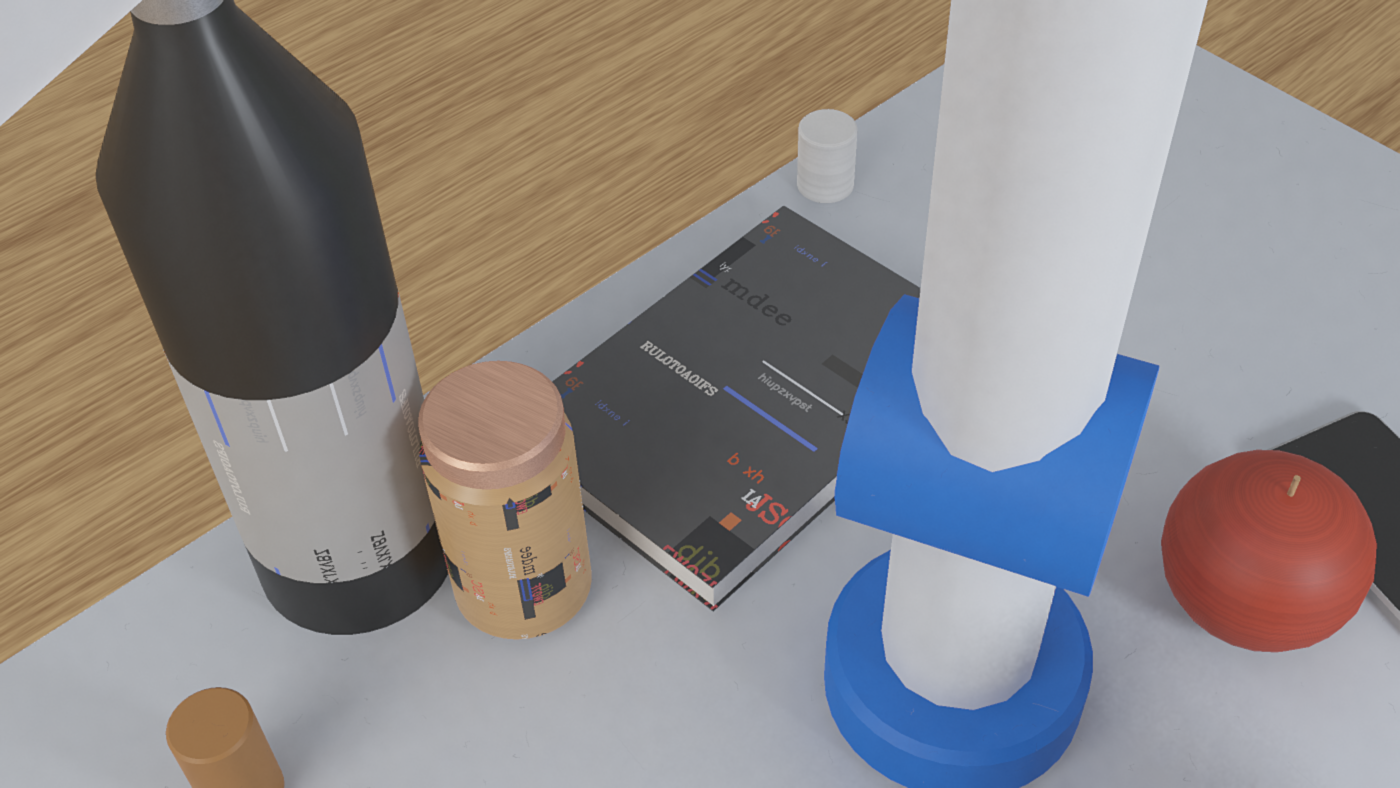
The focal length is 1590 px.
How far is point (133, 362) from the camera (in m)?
1.833
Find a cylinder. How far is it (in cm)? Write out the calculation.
Location: (221, 742)
Opposite edges: (181, 767), (261, 729)
Span in pixels = sqrt((261 - 181)^2 + (767 - 729)^2) = 89 px
Actual span: about 3.1 cm
Distance from the camera = focal length * actual span / span in pixels = 1590 * 3.1 / 89 = 55.4 cm
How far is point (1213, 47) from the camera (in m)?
2.167
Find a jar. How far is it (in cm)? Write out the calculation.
Location: (506, 498)
Opposite edges: (435, 517), (578, 482)
Span in pixels = sqrt((578 - 435)^2 + (517 - 482)^2) = 147 px
Actual span: about 5.7 cm
Distance from the camera = focal length * actual span / span in pixels = 1590 * 5.7 / 147 = 61.7 cm
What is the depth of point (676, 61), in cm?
217.5
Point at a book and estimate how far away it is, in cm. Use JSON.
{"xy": [729, 403], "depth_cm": 73.7}
